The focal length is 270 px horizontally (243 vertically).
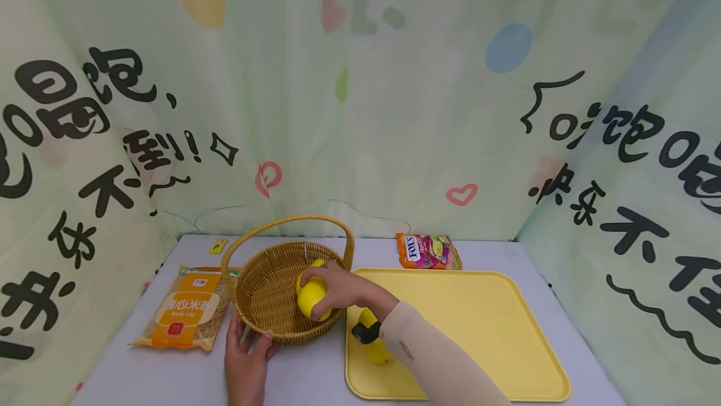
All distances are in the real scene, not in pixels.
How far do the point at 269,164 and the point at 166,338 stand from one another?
0.454 metres

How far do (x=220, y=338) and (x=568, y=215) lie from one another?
861 millimetres

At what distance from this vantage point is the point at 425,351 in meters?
0.404

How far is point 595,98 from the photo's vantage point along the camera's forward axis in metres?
0.540

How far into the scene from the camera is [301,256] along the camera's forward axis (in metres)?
0.710

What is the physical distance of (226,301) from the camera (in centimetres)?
62.4

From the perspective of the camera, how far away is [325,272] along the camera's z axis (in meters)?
0.537

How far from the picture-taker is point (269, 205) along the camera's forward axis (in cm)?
73.3

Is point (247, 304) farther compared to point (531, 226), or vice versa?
point (531, 226)

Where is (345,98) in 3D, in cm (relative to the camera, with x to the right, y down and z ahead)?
(-1.0, -23.1, 55.2)

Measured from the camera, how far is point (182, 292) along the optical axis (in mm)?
614

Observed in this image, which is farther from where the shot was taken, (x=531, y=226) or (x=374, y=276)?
(x=531, y=226)

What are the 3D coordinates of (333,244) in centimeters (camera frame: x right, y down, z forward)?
(-5.5, 14.2, 84.4)

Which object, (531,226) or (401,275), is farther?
(531,226)

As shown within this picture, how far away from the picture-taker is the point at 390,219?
78.8cm

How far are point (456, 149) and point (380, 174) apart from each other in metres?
0.188

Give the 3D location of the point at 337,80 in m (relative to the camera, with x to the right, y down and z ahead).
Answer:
(-0.026, -0.258, 0.525)

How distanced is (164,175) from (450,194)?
0.721 metres

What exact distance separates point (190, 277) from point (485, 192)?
775 millimetres

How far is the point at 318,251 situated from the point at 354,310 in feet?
0.583

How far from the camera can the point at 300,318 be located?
0.604 metres
